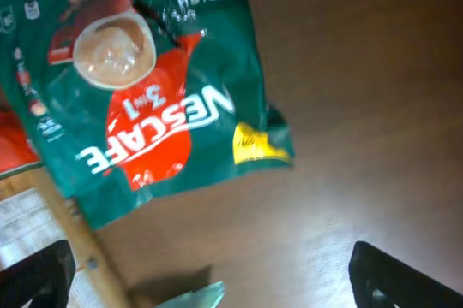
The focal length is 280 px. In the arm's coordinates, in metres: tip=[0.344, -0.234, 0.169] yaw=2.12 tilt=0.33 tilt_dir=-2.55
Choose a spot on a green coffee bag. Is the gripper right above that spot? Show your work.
Green coffee bag: pixel (138, 102)
Going straight down, the gripper lands at: (216, 176)
Offset right in the picture ≈ -0.056 m
Offset up in the picture ≈ 0.061 m
Picture right, in the arm's axes = (cos(yaw), sin(yaw)) = (cos(2.12), sin(2.12)) = (-0.522, 0.853)
Picture up, in the arm's axes = (-sin(yaw), cos(yaw)) = (-0.853, -0.522)
Move = offset right * picture right + offset up * picture up = -0.056 * (-0.522, 0.853) + 0.061 * (-0.853, -0.522) = (-0.023, -0.080) m
New position = tip + move = (0.344, -0.234) + (-0.023, -0.080) = (0.321, -0.314) m
Distance to move = sqrt((-0.023)^2 + (-0.080)^2) = 0.083 m
Lined up (within 0.02 m)? 0.083 >= 0.02, so no
